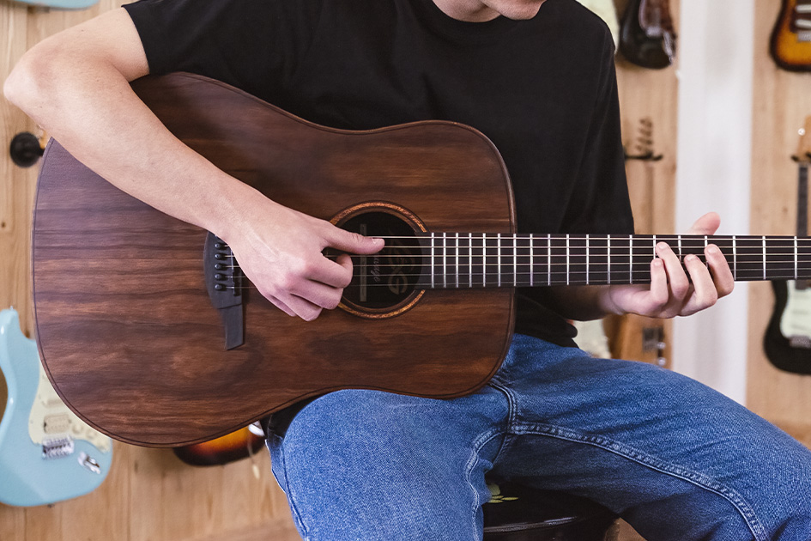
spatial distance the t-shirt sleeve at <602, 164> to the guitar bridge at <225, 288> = 49.4 centimetres
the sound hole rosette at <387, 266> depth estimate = 110.1 centimetres
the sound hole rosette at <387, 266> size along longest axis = 11.7 centimetres
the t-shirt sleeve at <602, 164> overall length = 23.7 centimetres
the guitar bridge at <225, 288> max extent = 11.1 centimetres
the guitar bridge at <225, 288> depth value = 106.4 centimetres
